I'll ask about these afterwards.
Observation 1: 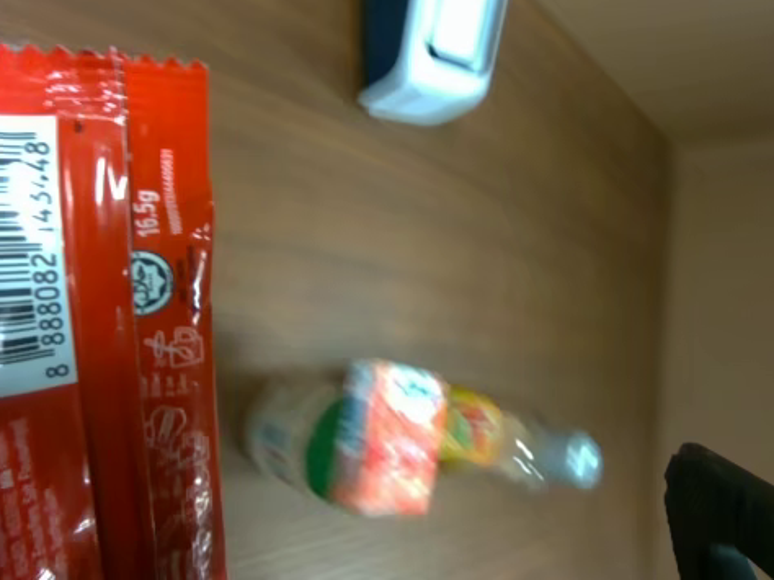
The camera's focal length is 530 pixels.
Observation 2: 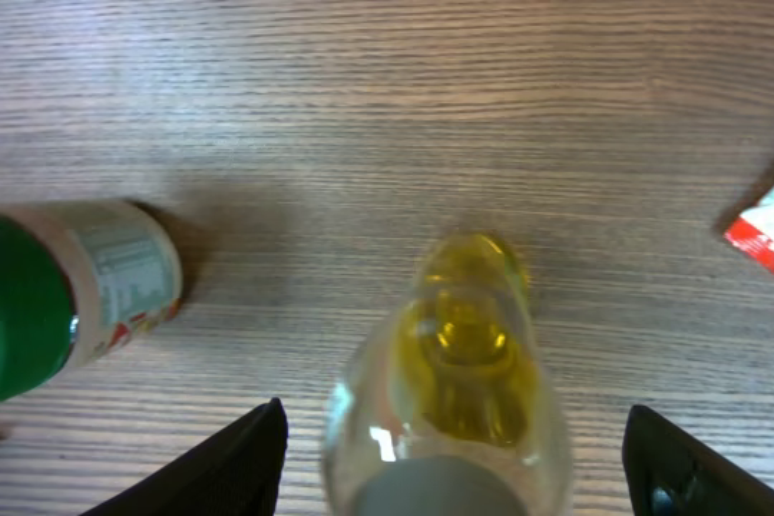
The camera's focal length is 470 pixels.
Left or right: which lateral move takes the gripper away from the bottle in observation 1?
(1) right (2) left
2
